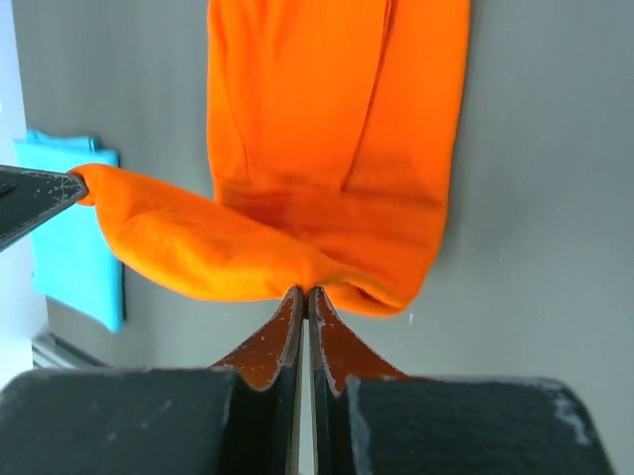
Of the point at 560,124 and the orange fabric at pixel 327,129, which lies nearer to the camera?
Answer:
the point at 560,124
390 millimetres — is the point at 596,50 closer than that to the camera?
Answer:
yes
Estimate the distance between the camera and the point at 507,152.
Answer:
237 millimetres
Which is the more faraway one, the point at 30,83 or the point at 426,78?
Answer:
the point at 30,83
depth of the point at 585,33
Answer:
207 millimetres
